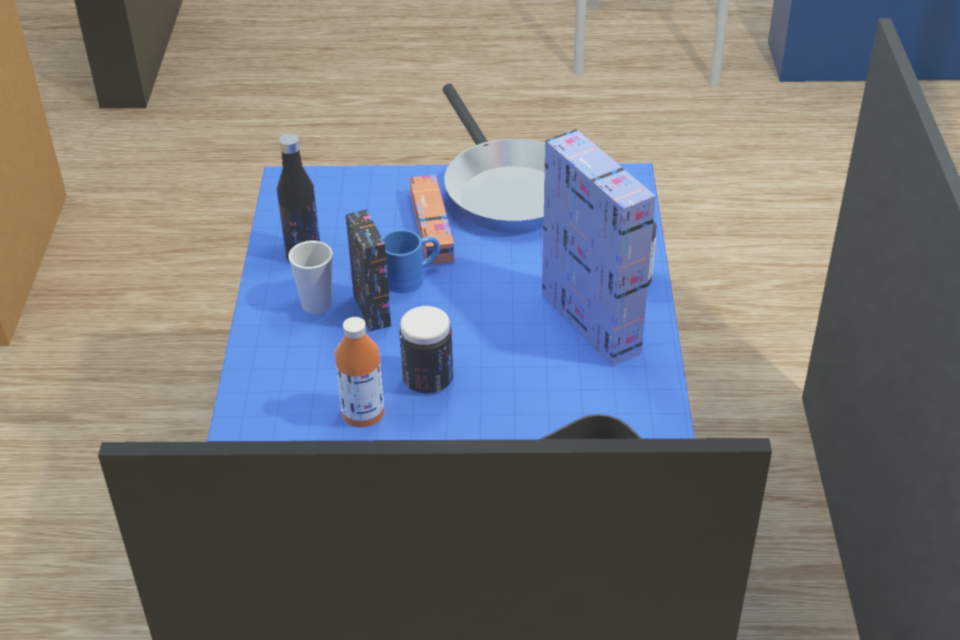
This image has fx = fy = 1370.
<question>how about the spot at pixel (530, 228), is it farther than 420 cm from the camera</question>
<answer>nope</answer>
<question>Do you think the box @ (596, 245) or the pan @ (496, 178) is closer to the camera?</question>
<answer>The box, I think.</answer>
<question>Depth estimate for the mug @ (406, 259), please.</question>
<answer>It's about 216 cm away.</answer>
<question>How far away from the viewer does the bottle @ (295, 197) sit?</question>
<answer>About 217 cm from the camera.</answer>
